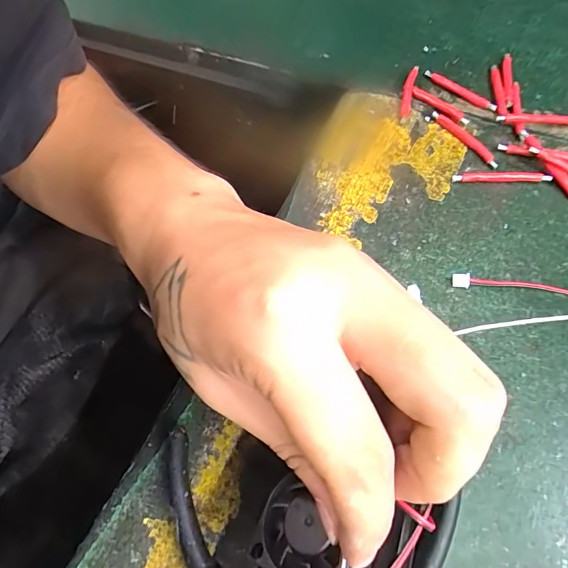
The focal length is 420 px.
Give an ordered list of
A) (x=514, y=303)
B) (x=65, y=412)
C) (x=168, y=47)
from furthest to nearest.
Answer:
(x=168, y=47)
(x=65, y=412)
(x=514, y=303)

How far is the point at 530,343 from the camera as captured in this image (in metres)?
0.222

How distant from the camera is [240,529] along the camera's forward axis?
190 mm

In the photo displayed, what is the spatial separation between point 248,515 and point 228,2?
2.531 feet

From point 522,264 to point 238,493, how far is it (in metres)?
0.198

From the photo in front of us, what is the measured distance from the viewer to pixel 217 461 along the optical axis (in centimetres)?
20.3

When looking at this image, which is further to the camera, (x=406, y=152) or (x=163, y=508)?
(x=406, y=152)

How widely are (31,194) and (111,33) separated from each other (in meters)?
0.228

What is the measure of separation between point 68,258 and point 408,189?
0.832 feet

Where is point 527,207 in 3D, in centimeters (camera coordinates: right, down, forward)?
(15.0, -4.7, 26.2)

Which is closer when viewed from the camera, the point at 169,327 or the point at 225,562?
the point at 169,327

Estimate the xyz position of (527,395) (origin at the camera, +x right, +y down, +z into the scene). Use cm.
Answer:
(12.0, 5.5, 21.0)

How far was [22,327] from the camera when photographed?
28.3 centimetres

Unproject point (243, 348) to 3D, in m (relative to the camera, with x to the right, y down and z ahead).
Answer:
(-0.010, 0.016, 0.109)

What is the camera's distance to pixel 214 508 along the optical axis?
0.194 m

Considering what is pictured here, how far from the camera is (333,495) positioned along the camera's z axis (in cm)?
11.3

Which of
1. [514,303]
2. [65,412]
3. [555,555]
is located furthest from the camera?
[65,412]

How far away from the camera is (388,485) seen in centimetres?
11.2

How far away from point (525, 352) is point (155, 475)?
0.195m

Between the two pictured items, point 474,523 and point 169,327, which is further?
point 474,523

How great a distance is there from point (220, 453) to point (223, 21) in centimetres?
76.0

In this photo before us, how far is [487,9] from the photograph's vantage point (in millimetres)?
368

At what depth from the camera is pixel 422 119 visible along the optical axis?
30.1 centimetres
